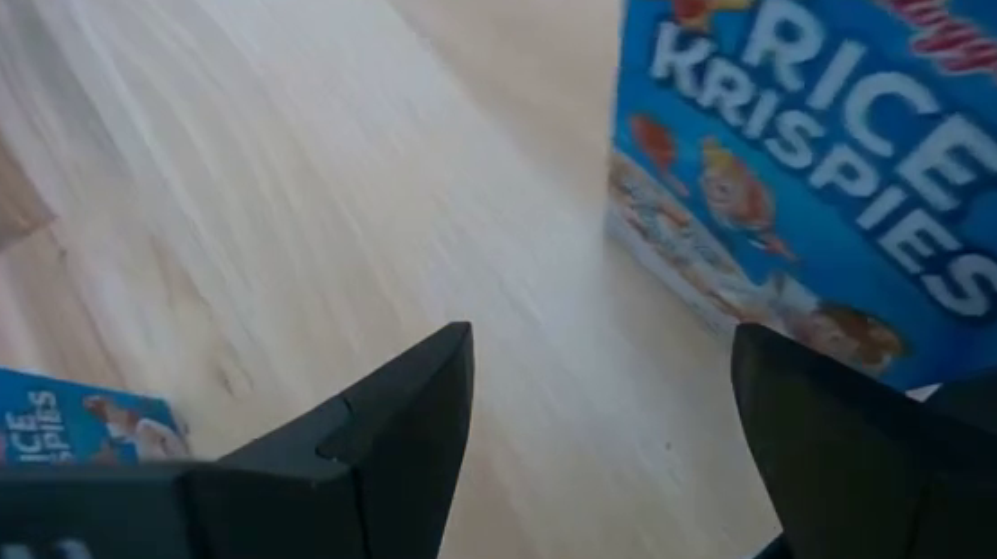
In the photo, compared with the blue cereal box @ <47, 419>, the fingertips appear higher.
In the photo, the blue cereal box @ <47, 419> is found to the left of the gripper.
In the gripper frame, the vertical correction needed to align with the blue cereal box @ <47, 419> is 7.8 cm down.
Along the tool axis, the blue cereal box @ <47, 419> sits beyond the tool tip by 8.1 cm.
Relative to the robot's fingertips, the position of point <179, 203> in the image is higher.
